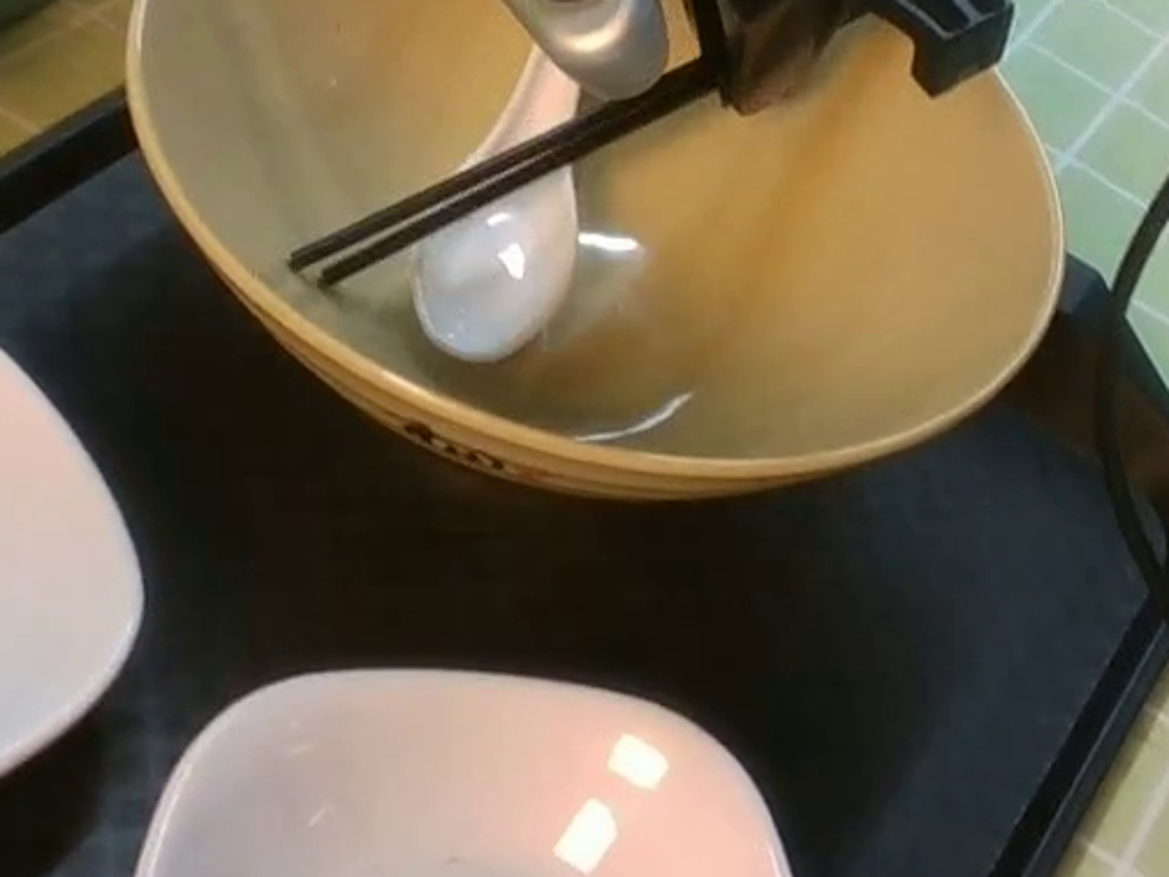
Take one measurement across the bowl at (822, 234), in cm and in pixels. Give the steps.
True size ~ 21.3 cm
Edges: (127, 51), (1020, 367)
Size in pixels = sqrt((1020 - 127)**2 + (367 - 51)**2) = 947 px
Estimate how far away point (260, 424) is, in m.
0.492
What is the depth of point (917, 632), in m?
0.505
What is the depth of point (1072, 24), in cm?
71.6
